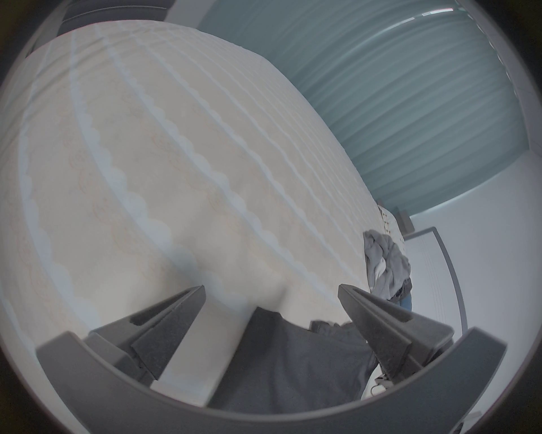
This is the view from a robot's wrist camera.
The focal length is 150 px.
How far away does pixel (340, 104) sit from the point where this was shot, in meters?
Roughly 0.981 m from the viewpoint.
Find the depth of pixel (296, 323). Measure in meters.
Estimated at 0.142 m.
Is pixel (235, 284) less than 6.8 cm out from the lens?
No.
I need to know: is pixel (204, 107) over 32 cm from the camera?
No.
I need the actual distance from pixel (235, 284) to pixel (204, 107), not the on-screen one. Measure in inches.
Approximately 8.9 in.
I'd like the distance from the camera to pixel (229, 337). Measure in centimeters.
The depth is 9.5 cm.
